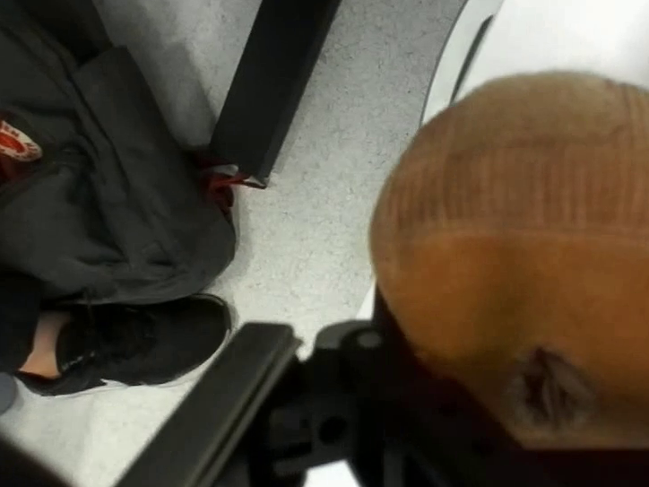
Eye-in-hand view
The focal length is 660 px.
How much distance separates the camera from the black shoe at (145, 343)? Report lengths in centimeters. 73.1
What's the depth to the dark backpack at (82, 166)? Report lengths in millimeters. 661
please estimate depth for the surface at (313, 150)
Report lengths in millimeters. 687
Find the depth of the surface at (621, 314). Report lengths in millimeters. 101
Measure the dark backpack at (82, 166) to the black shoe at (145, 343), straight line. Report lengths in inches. 7.7
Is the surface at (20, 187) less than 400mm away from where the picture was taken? no
